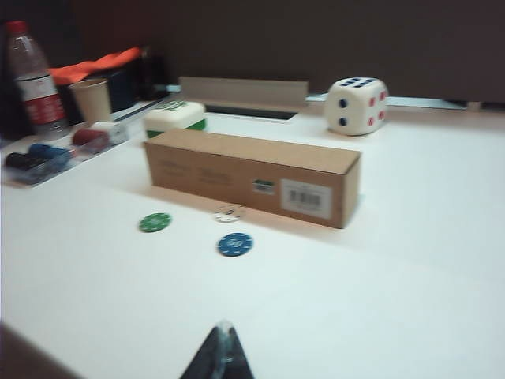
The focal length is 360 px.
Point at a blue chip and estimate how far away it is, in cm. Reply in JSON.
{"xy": [235, 244], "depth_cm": 38.2}
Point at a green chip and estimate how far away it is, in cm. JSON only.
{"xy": [156, 221], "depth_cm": 43.6}
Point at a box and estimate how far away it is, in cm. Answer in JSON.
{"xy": [304, 181], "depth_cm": 39.0}
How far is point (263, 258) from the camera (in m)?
0.36
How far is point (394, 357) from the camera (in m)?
0.26
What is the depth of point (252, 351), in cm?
27.0
